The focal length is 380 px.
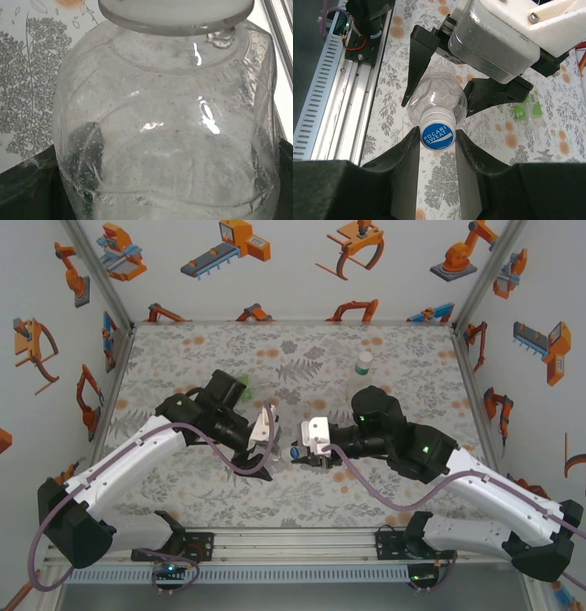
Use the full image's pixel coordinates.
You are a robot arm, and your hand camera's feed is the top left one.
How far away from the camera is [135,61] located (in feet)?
0.256

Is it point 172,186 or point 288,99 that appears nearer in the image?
point 172,186

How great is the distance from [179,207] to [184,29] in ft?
0.124

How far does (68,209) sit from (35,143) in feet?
0.830

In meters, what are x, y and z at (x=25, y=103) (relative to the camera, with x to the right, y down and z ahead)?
(-0.109, -0.007, 0.350)

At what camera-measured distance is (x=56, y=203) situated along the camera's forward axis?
0.096 meters

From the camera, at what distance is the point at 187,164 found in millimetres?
79

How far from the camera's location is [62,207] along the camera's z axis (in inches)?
3.93

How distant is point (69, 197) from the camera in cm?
9.5

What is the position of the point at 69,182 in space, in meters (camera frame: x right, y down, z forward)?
(-0.018, 0.017, 0.092)

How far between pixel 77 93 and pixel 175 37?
1.21 inches

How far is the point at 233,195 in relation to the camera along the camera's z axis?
84mm

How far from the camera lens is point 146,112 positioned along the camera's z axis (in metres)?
0.078

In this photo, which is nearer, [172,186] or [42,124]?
[172,186]

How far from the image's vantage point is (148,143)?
0.079 m

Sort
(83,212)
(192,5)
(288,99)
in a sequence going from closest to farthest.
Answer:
(192,5)
(83,212)
(288,99)
